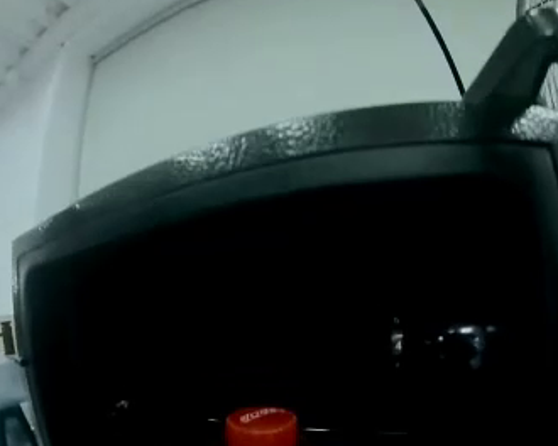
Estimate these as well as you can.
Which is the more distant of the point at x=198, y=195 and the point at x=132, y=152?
the point at x=132, y=152
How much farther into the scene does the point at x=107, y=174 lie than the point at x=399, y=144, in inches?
about 38.6 in
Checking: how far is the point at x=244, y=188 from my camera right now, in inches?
about 3.9 in
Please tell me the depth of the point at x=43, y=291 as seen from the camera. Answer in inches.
about 6.0 in
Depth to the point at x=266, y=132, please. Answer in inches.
about 4.1 in
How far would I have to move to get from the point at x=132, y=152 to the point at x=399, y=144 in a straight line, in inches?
about 47.2 in
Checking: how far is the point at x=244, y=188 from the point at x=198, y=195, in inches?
about 0.8 in
